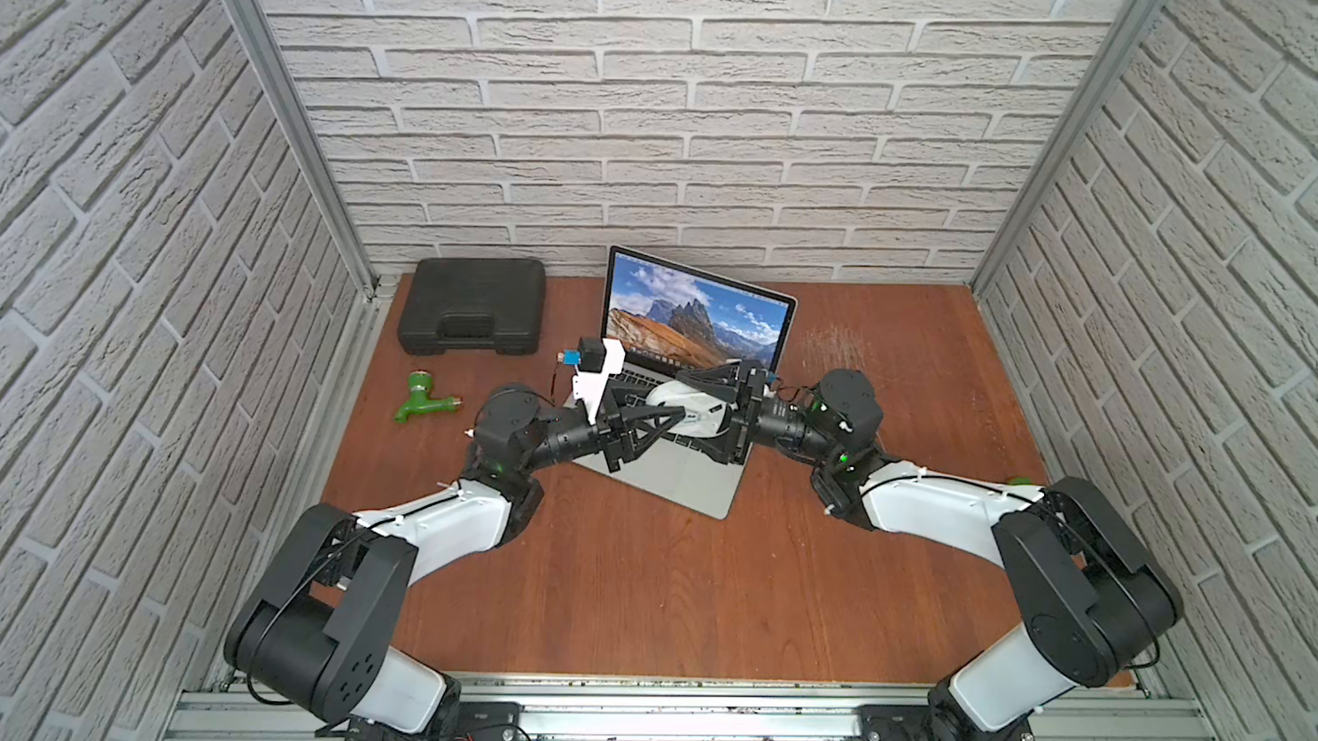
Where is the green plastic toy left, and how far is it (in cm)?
(421, 400), 104.3 cm
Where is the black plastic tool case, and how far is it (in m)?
(451, 298), 1.131 m
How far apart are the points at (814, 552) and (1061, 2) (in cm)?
82.5
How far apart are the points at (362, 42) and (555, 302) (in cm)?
51.8
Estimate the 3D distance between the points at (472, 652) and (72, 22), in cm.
79.7
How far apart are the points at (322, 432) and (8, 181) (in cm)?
59.7
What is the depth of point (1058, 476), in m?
1.034
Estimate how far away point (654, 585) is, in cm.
87.1
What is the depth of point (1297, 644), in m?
0.661
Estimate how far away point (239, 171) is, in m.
0.877
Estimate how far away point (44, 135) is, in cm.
57.7
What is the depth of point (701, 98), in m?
0.980
